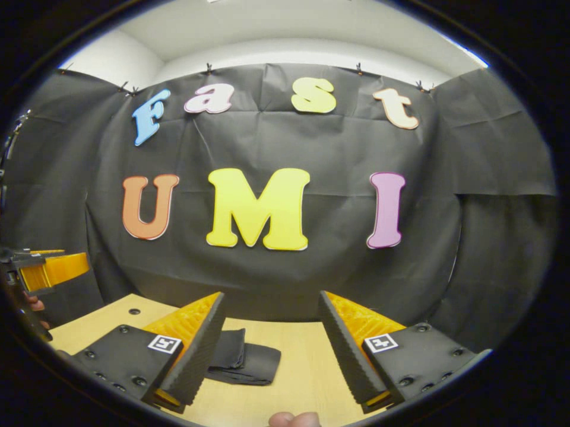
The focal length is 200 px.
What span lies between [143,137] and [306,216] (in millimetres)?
771

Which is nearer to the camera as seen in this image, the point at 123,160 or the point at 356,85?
the point at 123,160

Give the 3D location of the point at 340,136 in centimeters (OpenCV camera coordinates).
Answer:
(22.6, -35.0, 68.2)

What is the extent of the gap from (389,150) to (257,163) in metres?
0.550

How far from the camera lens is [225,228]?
2.112ft

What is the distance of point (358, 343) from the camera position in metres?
0.069

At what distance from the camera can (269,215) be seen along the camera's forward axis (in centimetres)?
64.9

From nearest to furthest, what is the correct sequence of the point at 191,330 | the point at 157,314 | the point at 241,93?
the point at 191,330, the point at 157,314, the point at 241,93

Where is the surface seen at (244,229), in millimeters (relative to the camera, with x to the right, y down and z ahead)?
(-140, 64, 645)

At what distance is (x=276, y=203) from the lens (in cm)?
65.1

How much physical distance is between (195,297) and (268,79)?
115.4cm

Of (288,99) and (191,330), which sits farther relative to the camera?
(288,99)

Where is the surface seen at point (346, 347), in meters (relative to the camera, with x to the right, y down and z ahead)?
(0.034, 0.078, 0.072)

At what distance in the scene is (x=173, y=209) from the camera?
2.047 ft

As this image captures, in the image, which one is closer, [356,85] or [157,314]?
[157,314]

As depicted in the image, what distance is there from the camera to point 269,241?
0.646 meters

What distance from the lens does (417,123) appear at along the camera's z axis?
0.678m

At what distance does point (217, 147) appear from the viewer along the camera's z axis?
0.641 meters

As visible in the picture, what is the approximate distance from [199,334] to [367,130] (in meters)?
0.873

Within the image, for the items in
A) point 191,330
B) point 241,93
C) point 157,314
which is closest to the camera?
point 191,330

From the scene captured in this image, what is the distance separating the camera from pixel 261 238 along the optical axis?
64.9 cm

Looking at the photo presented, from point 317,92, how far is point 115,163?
997 mm

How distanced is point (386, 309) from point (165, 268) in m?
0.992
